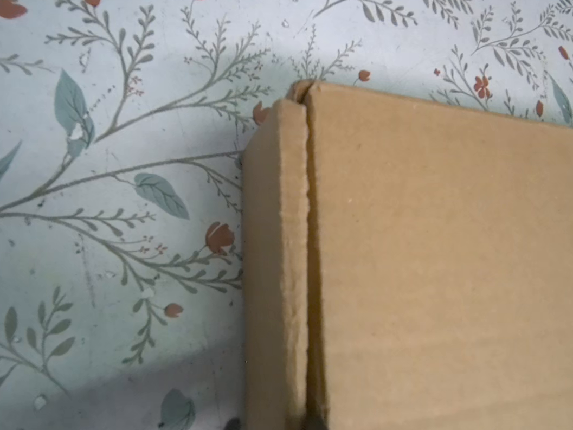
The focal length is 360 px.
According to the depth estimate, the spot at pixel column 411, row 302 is eleven centimetres from the camera.
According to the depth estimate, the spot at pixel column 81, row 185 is thirteen centimetres from the camera.
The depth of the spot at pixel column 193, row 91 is fifteen centimetres.
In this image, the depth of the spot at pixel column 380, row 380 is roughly ten centimetres.
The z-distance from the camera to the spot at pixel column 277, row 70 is sixteen centimetres.
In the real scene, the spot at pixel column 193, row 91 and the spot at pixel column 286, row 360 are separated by ten centimetres, point to point.
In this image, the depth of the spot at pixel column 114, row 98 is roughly fourteen centimetres.
